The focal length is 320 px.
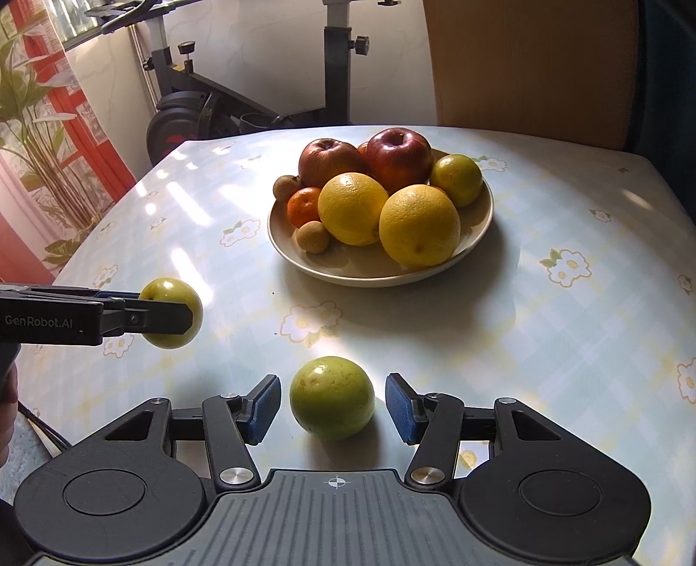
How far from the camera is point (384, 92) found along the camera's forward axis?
89.2 cm

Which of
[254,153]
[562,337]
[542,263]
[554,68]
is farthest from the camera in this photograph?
[254,153]

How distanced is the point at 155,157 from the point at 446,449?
1.33 meters

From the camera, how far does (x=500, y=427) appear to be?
0.235 feet

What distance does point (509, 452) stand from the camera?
6.1 centimetres

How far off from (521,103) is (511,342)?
1.181 feet

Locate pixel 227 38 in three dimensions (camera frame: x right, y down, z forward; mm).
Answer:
(-385, -957, 827)

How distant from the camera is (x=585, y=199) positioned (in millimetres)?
243

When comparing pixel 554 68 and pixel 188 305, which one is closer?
pixel 188 305

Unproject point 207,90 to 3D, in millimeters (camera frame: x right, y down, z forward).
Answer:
(-378, -638, 759)

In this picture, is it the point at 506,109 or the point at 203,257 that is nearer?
the point at 203,257

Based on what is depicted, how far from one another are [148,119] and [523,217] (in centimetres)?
143.4

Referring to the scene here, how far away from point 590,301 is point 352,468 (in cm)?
19.8

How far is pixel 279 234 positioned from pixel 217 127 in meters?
0.80

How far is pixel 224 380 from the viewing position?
8.48 inches

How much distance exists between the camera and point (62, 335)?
11.1cm

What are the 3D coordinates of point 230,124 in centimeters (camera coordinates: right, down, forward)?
(-31.8, -55.2, 84.7)

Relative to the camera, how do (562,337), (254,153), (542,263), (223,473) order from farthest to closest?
(254,153), (542,263), (562,337), (223,473)

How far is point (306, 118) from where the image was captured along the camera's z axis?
77.6 centimetres

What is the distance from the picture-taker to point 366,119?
99.9 cm

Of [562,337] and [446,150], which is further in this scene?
[446,150]

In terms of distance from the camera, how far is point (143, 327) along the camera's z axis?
161 millimetres

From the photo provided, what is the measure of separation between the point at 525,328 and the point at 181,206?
0.42 m
